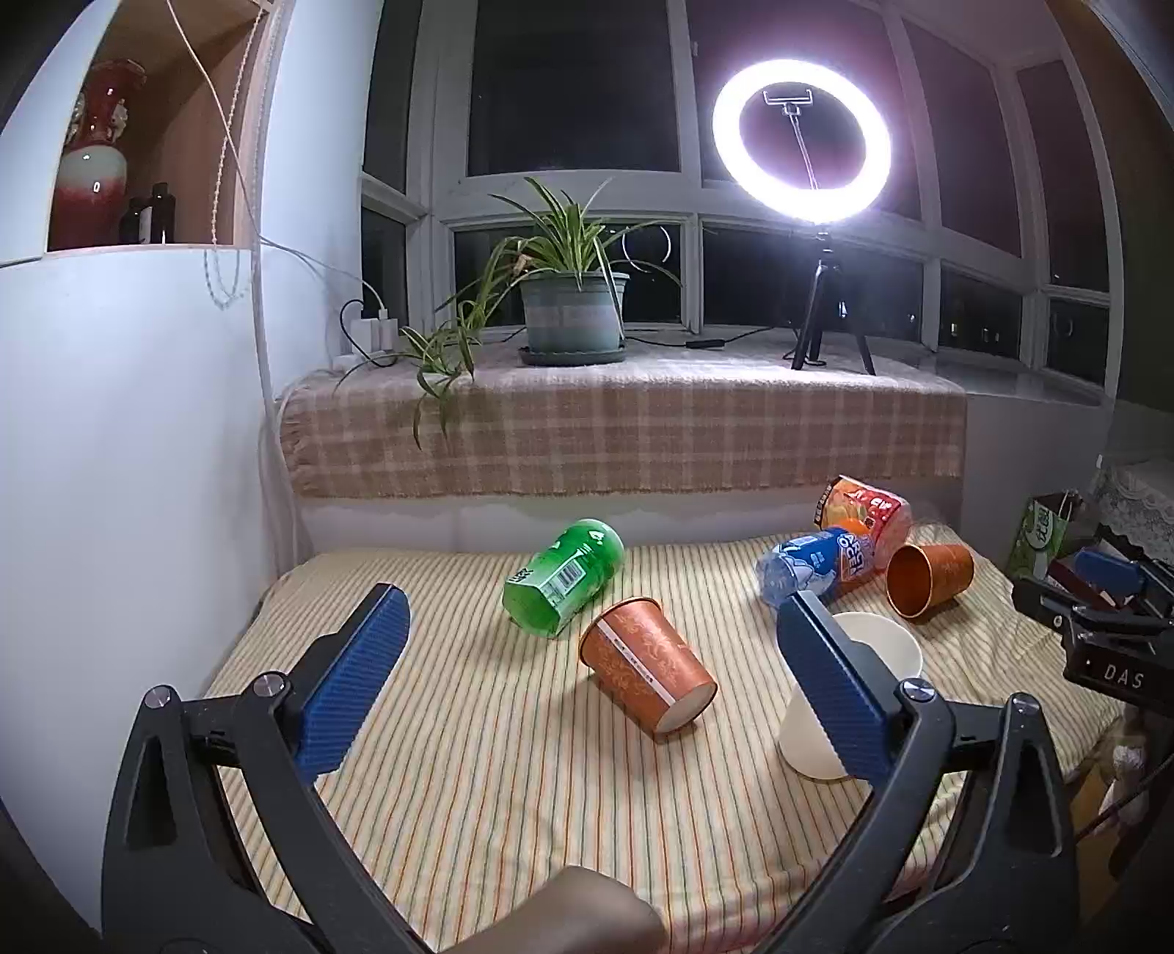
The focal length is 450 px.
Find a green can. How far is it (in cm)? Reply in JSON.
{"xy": [552, 588], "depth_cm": 35.7}
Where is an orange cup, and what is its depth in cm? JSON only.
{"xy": [642, 660], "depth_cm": 27.1}
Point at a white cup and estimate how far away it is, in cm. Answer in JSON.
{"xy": [805, 746], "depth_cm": 21.9}
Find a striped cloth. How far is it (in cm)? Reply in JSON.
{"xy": [491, 770], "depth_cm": 24.3}
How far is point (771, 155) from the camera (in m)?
0.48
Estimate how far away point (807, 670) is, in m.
0.08
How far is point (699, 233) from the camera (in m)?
1.08
